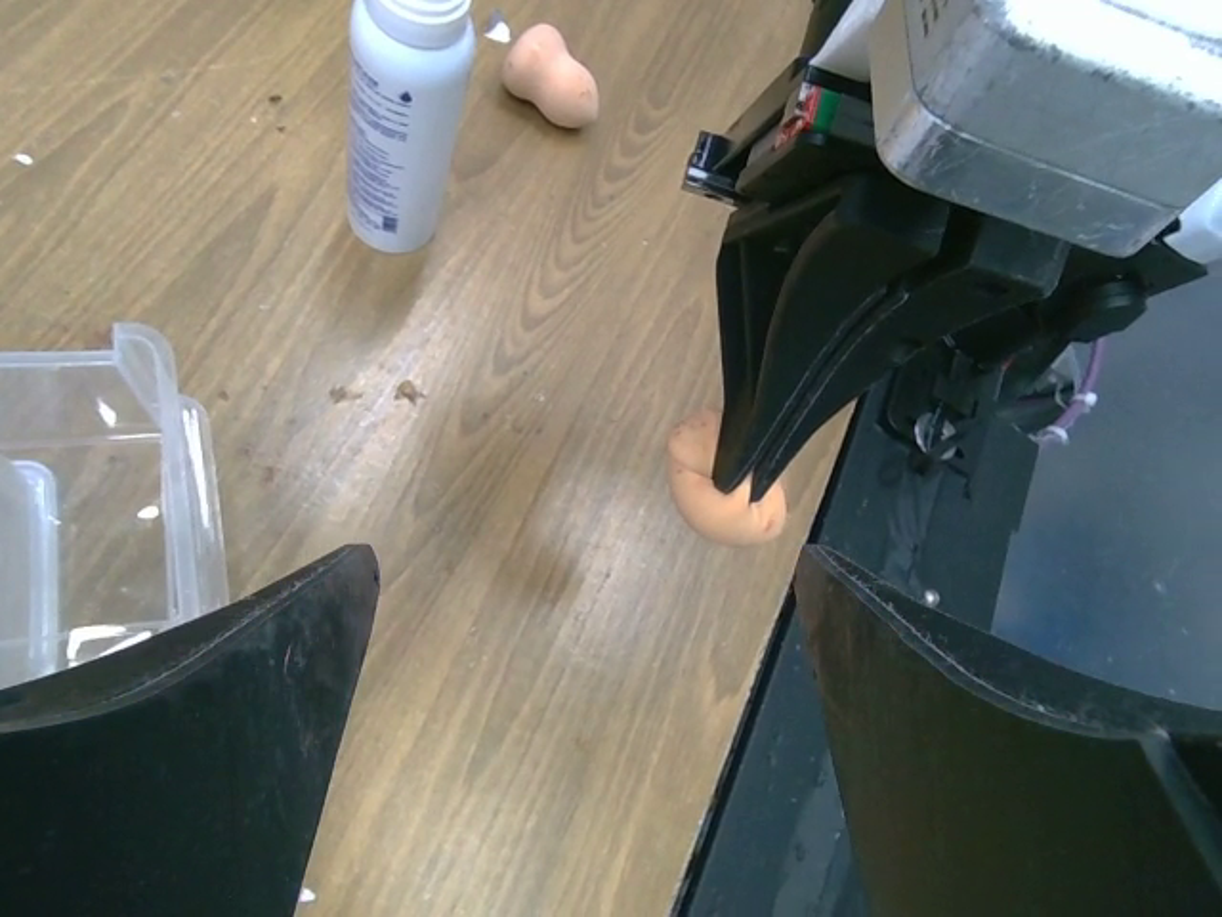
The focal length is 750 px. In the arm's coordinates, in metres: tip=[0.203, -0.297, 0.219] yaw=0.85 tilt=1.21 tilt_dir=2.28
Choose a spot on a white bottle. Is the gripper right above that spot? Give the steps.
White bottle: pixel (413, 46)
Spot straight below the gripper: (447, 641)
Gap right in the image ≈ -0.042 m
Gap up in the image ≈ 0.184 m
Image right, in the arm's axes = (cos(yaw), sin(yaw)) = (cos(0.85), sin(0.85)) = (0.660, 0.751)
Image up, in the arm's axes = (-sin(yaw), cos(yaw)) = (-0.751, 0.660)
Move = gap right × image right + gap up × image up = -0.042 × (0.660, 0.751) + 0.184 × (-0.751, 0.660) = (-0.166, 0.090) m
Target = tip + move = (0.203, -0.297) + (-0.166, 0.090) = (0.037, -0.207) m
Length of the move = √((-0.166)² + 0.090²) = 0.189 m
Lined up (within 0.02 m)? 0.189 ≥ 0.02, so no
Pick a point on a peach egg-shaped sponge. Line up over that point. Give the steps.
Peach egg-shaped sponge: pixel (732, 520)
Spot straight below the gripper: (447, 641)
Gap right in the image ≈ 0.071 m
Gap up in the image ≈ 0.030 m
Image right, in the arm's axes = (cos(yaw), sin(yaw)) = (cos(0.85), sin(0.85)) = (0.660, 0.751)
Image up, in the arm's axes = (-sin(yaw), cos(yaw)) = (-0.751, 0.660)
Move = gap right × image right + gap up × image up = 0.071 × (0.660, 0.751) + 0.030 × (-0.751, 0.660) = (0.024, 0.073) m
Target = tip + move = (0.203, -0.297) + (0.024, 0.073) = (0.227, -0.224) m
Length of the move = √(0.024² + 0.073²) = 0.077 m
Already lined up (within 0.02 m)? 0.077 ≥ 0.02, so no
